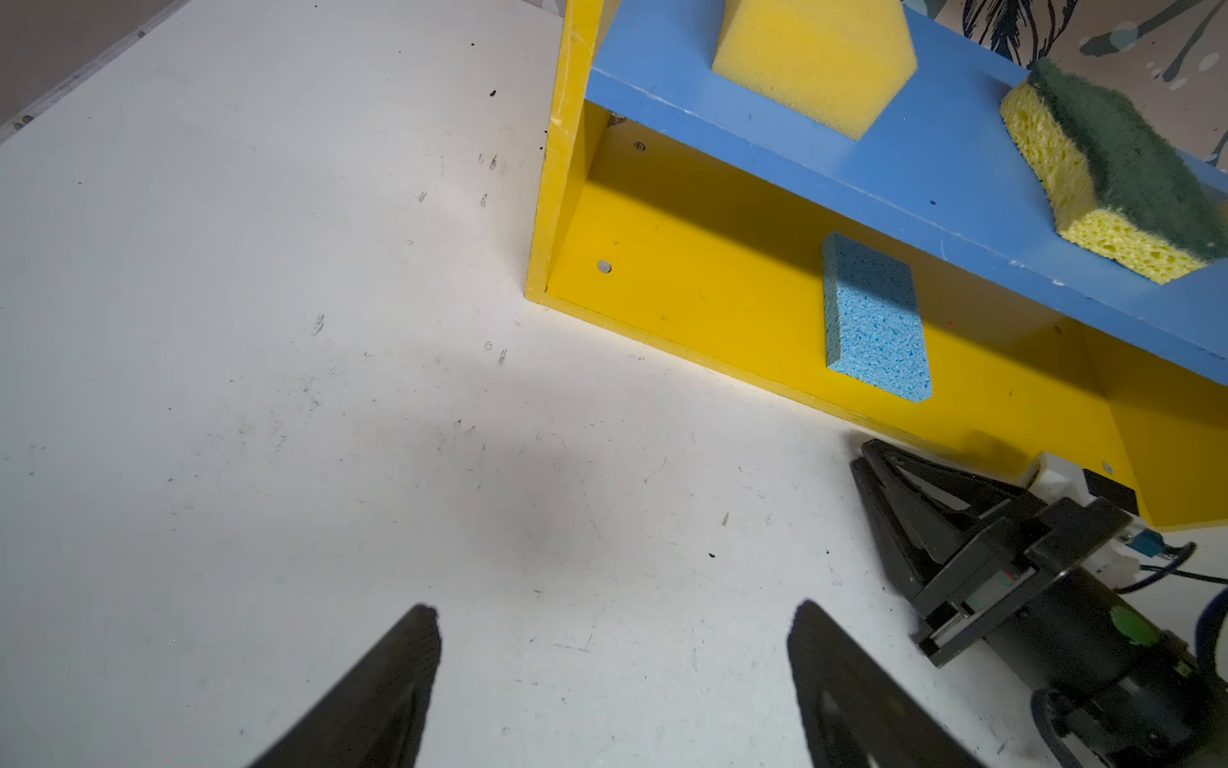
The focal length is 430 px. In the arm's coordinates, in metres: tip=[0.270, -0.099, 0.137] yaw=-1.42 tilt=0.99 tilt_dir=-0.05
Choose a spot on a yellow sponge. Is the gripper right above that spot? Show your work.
Yellow sponge: at (810, 59)
Spot straight below the gripper: (534, 621)
Error right in the picture ≈ 0.071 m
Error up in the picture ≈ 0.179 m
Picture right, in the arm's axes = (cos(yaw), sin(yaw)) = (cos(-1.42), sin(-1.42)) = (0.150, -0.989)
Picture up, in the arm's axes = (-sin(yaw), cos(yaw)) = (0.989, 0.150)
Move = error right * picture right + error up * picture up = 0.071 * (0.150, -0.989) + 0.179 * (0.989, 0.150) = (0.188, -0.043) m
New position = tip + move = (0.270, -0.099) + (0.188, -0.043) = (0.458, -0.142) m
Length of the move = sqrt(0.188^2 + (-0.043)^2) = 0.193 m
Lined up (within 0.02 m)? 0.193 >= 0.02, so no
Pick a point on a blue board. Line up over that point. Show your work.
Blue board: at (931, 166)
Spot straight below the gripper: (534, 621)
Error right in the picture ≈ 0.146 m
Error up in the picture ≈ 0.170 m
Picture right, in the arm's axes = (cos(yaw), sin(yaw)) = (cos(-1.42), sin(-1.42)) = (0.150, -0.989)
Picture up, in the arm's axes = (-sin(yaw), cos(yaw)) = (0.989, 0.150)
Move = error right * picture right + error up * picture up = 0.146 * (0.150, -0.989) + 0.170 * (0.989, 0.150) = (0.190, -0.119) m
New position = tip + move = (0.270, -0.099) + (0.190, -0.119) = (0.460, -0.218) m
Length of the move = sqrt(0.190^2 + (-0.119)^2) = 0.224 m
Lined up to begin with (within 0.02 m)? 0.224 >= 0.02, so no
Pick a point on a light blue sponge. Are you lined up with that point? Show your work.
Light blue sponge: at (874, 319)
Spot straight below the gripper: (534, 621)
Error right in the picture ≈ 0.232 m
Error up in the picture ≈ 0.185 m
Picture right, in the arm's axes = (cos(yaw), sin(yaw)) = (cos(-1.42), sin(-1.42)) = (0.150, -0.989)
Picture up, in the arm's axes = (-sin(yaw), cos(yaw)) = (0.989, 0.150)
Move = error right * picture right + error up * picture up = 0.232 * (0.150, -0.989) + 0.185 * (0.989, 0.150) = (0.218, -0.202) m
New position = tip + move = (0.270, -0.099) + (0.218, -0.202) = (0.488, -0.301) m
Length of the move = sqrt(0.218^2 + (-0.202)^2) = 0.297 m
Lined up (within 0.02 m)? 0.297 >= 0.02, so no
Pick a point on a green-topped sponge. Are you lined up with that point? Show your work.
Green-topped sponge: at (1117, 173)
Spot straight below the gripper: (534, 621)
Error right in the picture ≈ 0.215 m
Error up in the picture ≈ 0.158 m
Picture right, in the arm's axes = (cos(yaw), sin(yaw)) = (cos(-1.42), sin(-1.42)) = (0.150, -0.989)
Picture up, in the arm's axes = (-sin(yaw), cos(yaw)) = (0.989, 0.150)
Move = error right * picture right + error up * picture up = 0.215 * (0.150, -0.989) + 0.158 * (0.989, 0.150) = (0.189, -0.189) m
New position = tip + move = (0.270, -0.099) + (0.189, -0.189) = (0.459, -0.288) m
Length of the move = sqrt(0.189^2 + (-0.189)^2) = 0.267 m
Lined up (within 0.02 m)? 0.267 >= 0.02, so no
